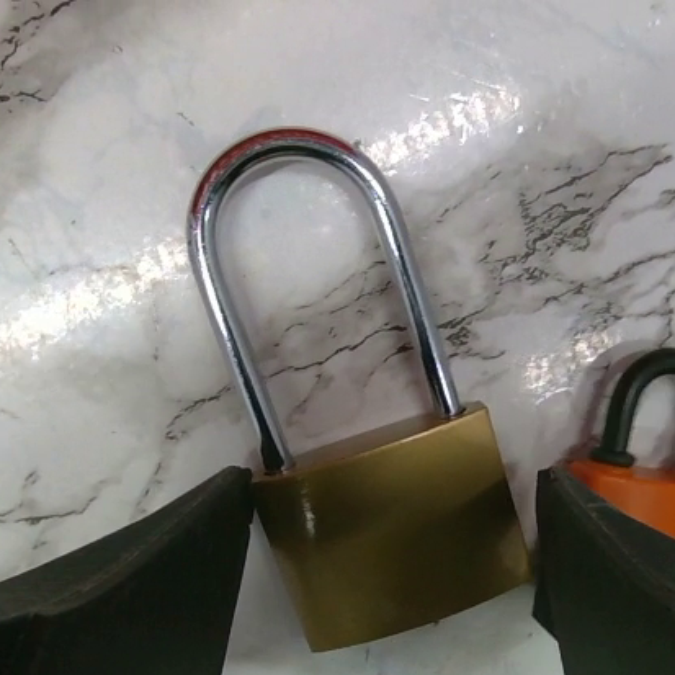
Scanning the photo bottom row first and moving up, which gets encountered earlier, the brass padlock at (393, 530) or the silver shackle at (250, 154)?
The brass padlock
In standard pixel coordinates, does the brass padlock have a larger x-coordinate than the silver shackle?
Yes
If the brass padlock were pulled directly toward the silver shackle, would it move to the right or left in the image?
Left
